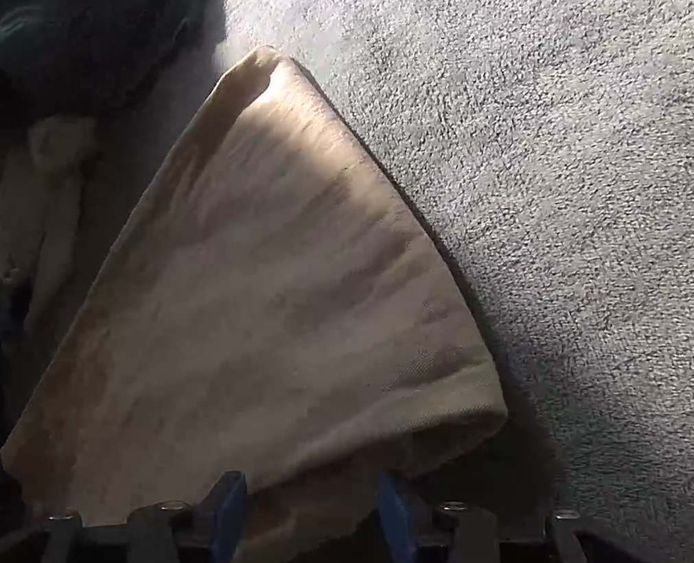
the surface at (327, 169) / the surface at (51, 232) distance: 390 millimeters.
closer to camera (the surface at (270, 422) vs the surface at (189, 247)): The surface at (270, 422).
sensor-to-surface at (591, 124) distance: 164 millimeters.
